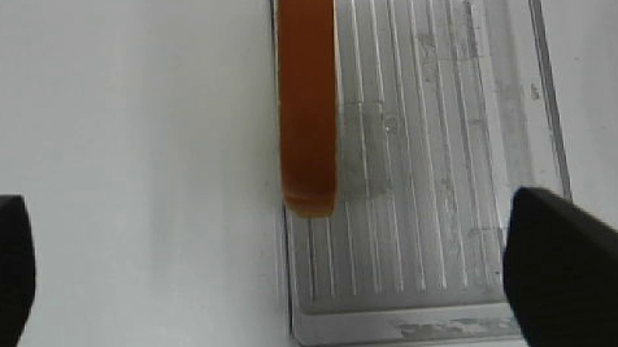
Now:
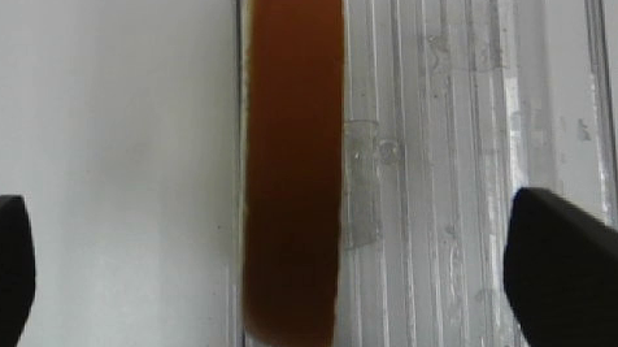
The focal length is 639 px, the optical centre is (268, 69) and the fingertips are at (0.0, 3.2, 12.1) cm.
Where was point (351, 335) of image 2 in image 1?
[372, 265]
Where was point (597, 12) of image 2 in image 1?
[537, 4]
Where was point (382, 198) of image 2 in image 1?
[389, 159]
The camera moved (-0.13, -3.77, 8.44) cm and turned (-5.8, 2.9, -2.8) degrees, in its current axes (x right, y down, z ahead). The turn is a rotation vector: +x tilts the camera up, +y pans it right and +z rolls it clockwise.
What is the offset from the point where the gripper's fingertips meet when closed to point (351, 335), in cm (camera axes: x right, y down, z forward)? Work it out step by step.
Match in image 1: (372, 265)
Lens distortion: small
With the camera's turn undone = (372, 265) rotated by (5.8, -2.9, 2.8) degrees = (329, 199)
Shift in y = 199 − 335 = -136 px
Pixels from centre = 199 − 69 = 130 px
Depth = (focal length × move down − pixels from centre × move ahead) ÷ shift = (639 × (-3.77) − 130 × 8.44) ÷ (-136) = (-2409.03 − 1097.2) ÷ (-136) = -3506.23 ÷ (-136) = 25.8 cm
Right of the camera = (x − centre x) × depth ÷ focal length = (351 − 268) × 25.8 ÷ 639 = 3.4 cm
Down from the camera = (y − centre y) × depth ÷ focal length = (335 − 69) × 25.8 ÷ 639 = 10.7 cm
From the fingertips = (right, down, depth) − fingertips = (3.4, 10.7, 25.8) − (0.0, 3.2, 12.1) = (3.4, 7.5, 13.7) cm
Would the fingertips close on that exact spot? no
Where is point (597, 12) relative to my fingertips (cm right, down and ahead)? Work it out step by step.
Match in image 1: (537, 4)
Lens distortion: small
With the camera's turn undone = (537, 4) rotated by (5.8, -2.9, 2.8) degrees = (508, -48)
Shift in x = 508 − 597 = -89 px
Pixels from centre = 508 − 268 = 240 px
Depth = (focal length × move right − pixels from centre × move ahead) ÷ shift = (639 × (-0.13) − 240 × 8.44) ÷ (-89) = (-83.07 − 2025.6) ÷ (-89) = -2108.67 ÷ (-89) = 23.7 cm
Right of the camera = (x − centre x) × depth ÷ focal length = (597 − 268) × 23.7 ÷ 639 = 12.2 cm
Down from the camera = (y − centre y) × depth ÷ focal length = (12 − 69) × 23.7 ÷ 639 = -2.1 cm
From the fingertips = (right, down, depth) − fingertips = (12.2, -2.1, 23.7) − (0.0, 3.2, 12.1) = (12.2, -5.3, 11.6) cm
Would the fingertips close on that exact spot? no
